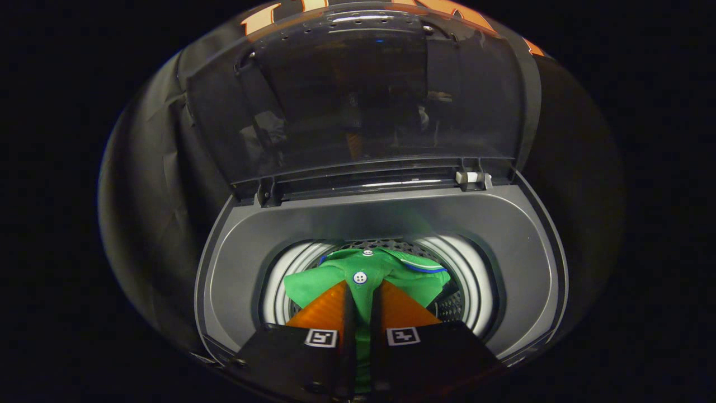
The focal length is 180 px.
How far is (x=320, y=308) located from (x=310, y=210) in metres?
0.119

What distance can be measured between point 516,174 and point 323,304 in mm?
245

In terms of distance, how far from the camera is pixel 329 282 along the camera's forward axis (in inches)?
5.58

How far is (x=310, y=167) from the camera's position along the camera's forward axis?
7.27 inches

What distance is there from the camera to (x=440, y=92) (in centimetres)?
11.8

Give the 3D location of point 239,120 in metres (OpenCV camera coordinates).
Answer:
(-0.130, -0.106, 0.138)

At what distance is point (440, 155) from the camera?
165mm

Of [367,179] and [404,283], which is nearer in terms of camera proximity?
[404,283]

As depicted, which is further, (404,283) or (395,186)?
(395,186)

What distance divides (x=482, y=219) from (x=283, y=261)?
25.5 cm

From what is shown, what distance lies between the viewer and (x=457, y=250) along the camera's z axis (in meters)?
0.206

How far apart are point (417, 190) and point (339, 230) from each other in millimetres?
102

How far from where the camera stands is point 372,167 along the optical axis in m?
0.182

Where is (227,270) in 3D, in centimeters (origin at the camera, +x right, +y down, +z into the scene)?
(-14.9, 7.8, 15.0)

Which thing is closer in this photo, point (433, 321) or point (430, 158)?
point (433, 321)

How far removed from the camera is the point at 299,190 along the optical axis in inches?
8.05

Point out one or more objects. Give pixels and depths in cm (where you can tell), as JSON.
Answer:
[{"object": "green shirt", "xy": [403, 277], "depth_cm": 14.1}, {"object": "washing machine", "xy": [520, 263]}]

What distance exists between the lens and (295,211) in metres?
0.189
